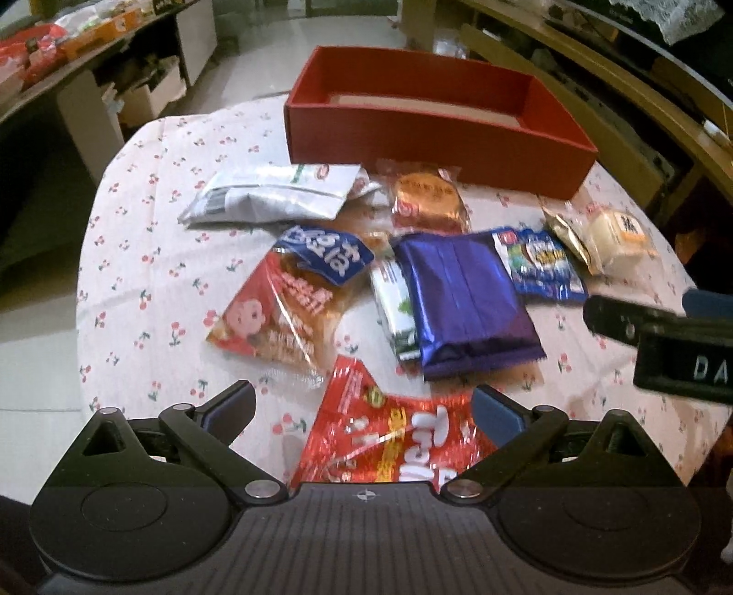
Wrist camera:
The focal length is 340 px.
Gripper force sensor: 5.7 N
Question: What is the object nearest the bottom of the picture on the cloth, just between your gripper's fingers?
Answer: A shiny red snack packet

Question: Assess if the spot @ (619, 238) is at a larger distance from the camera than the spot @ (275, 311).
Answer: yep

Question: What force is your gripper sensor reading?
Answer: 5.7 N

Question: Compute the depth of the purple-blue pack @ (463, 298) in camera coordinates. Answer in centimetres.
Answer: Somewhere near 19.2cm.

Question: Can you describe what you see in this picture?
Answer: Several wrapped snack packs lie on a cloth-covered table near an open container, with a black gripper in the foreground and a cluttered room behind.

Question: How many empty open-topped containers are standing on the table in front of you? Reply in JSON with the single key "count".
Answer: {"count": 1}

